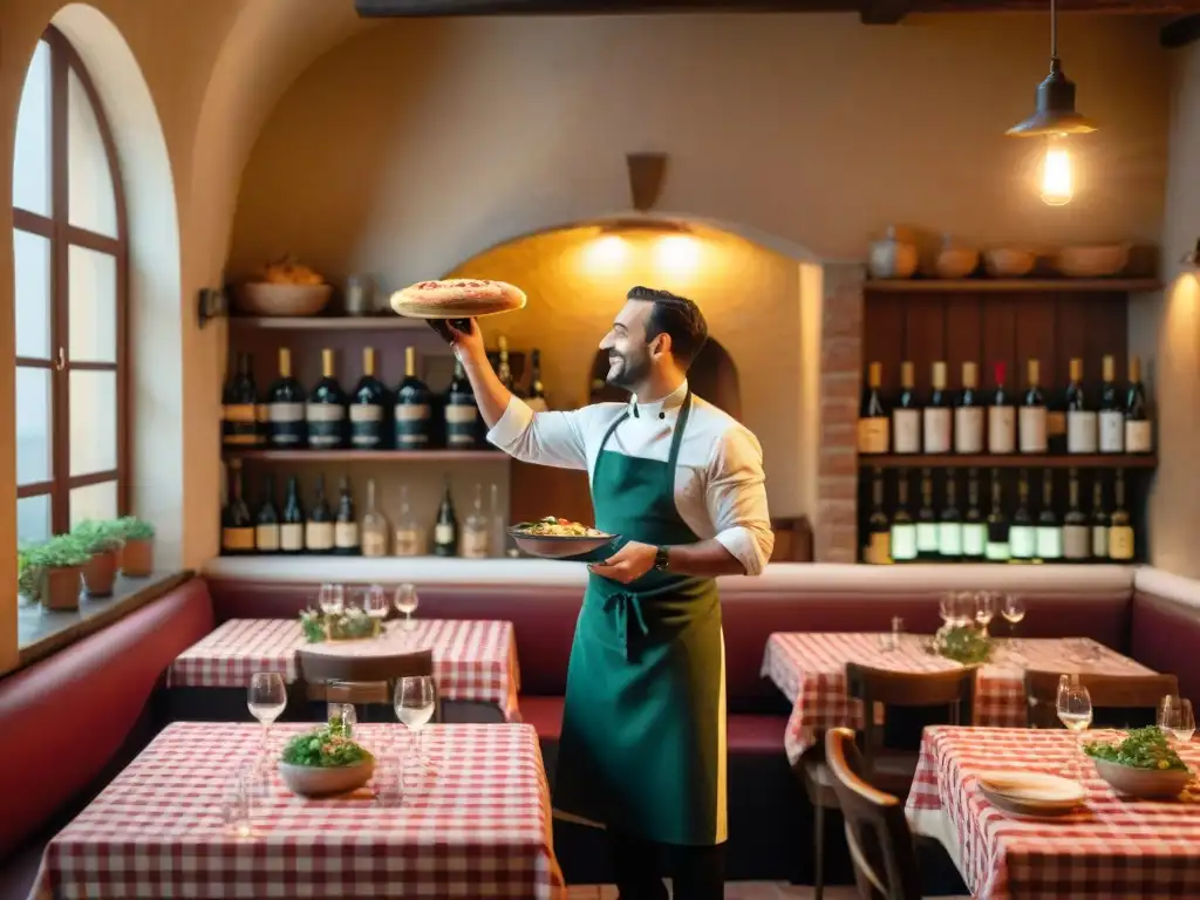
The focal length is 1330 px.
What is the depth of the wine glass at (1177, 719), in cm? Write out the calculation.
Edge pixels: (1176, 695), (1176, 742)
Real size ≈ 9.9 cm
Size in the image = 742 − 695 = 47 px
Depth = focal length × real size ÷ size in the image = 1330 × 9.9 ÷ 47 = 280.1 cm
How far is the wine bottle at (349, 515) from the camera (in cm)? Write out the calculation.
Edge pixels: (346, 477), (346, 554)
Real size ≈ 32.2 cm
Size in the image = 554 − 477 = 77 px
Depth = focal length × real size ÷ size in the image = 1330 × 32.2 ÷ 77 = 556.2 cm
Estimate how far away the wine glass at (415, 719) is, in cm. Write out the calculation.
Edge pixels: (417, 676), (417, 763)
Real size ≈ 17.7 cm
Size in the image = 763 − 676 = 87 px
Depth = focal length × real size ÷ size in the image = 1330 × 17.7 ÷ 87 = 270.6 cm
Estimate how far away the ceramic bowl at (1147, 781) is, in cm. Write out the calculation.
Edge pixels: (1095, 767), (1191, 778)
Real size ≈ 18.8 cm
Size in the image = √((1191 − 1095)² + (778 − 767)²) = 97 px
Depth = focal length × real size ÷ size in the image = 1330 × 18.8 ÷ 97 = 257.8 cm
